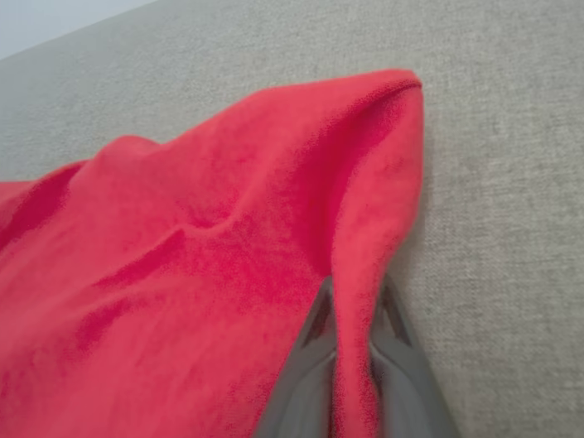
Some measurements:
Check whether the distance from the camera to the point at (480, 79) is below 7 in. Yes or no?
yes
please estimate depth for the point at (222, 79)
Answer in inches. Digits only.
8.4
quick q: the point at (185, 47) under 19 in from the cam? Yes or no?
yes
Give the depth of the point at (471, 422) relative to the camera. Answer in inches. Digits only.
3.2
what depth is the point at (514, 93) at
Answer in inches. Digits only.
5.1
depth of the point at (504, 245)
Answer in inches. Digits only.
4.0
